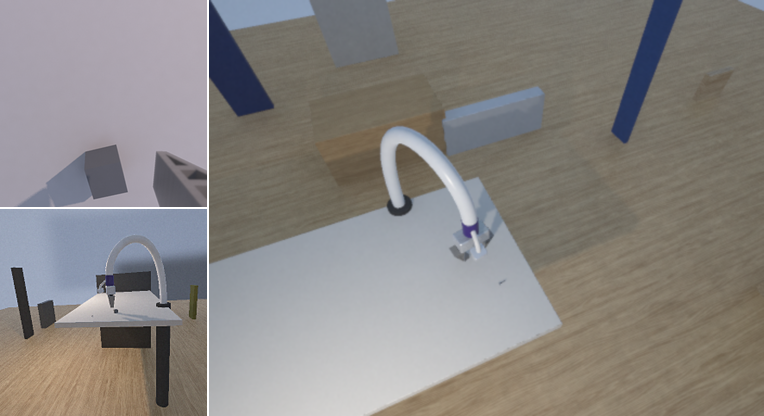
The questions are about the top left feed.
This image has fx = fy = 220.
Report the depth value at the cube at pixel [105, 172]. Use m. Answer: 0.120 metres
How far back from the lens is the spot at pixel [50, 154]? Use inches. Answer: 5.4 inches
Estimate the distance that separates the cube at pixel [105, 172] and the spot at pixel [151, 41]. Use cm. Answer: 7.7 centimetres
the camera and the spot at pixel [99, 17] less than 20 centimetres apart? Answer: yes
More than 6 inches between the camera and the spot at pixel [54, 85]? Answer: no
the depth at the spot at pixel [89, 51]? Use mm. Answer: 121 millimetres
